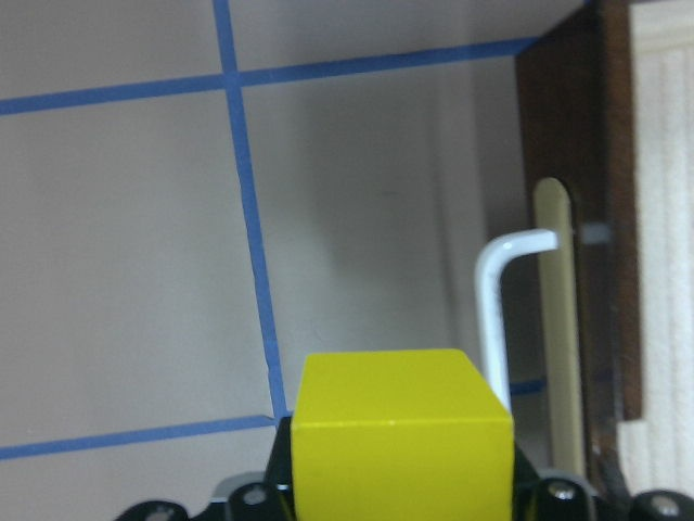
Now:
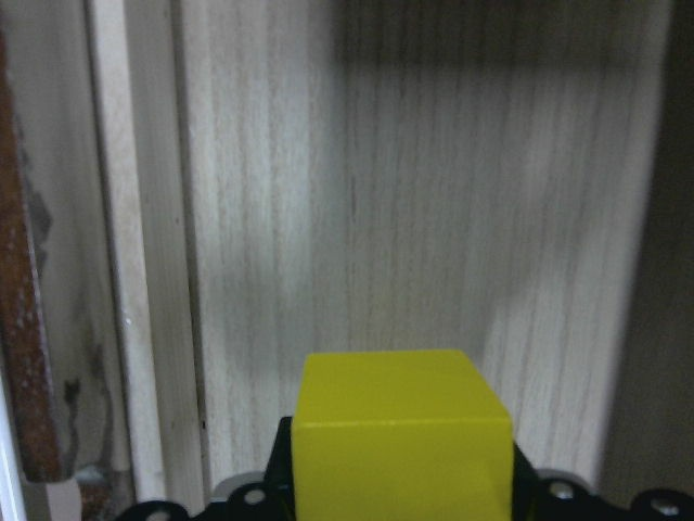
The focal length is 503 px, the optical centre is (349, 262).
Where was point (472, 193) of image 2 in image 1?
out of view
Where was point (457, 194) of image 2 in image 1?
out of view
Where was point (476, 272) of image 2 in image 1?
out of view
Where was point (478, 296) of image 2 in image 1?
out of view
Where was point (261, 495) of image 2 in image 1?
on the gripper
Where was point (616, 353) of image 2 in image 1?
out of view
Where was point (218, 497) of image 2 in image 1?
on the gripper
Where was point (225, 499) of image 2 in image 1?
on the gripper
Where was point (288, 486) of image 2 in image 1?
on the gripper
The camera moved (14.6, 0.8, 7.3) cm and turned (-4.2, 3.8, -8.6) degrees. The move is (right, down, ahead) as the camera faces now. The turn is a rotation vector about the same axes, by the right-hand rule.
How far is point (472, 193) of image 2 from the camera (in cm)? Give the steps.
In image 1: out of view, so can't triangulate
Depth ~ 17.1 cm
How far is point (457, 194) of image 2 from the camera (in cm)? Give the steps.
In image 1: out of view, so can't triangulate
Depth ~ 17.1 cm
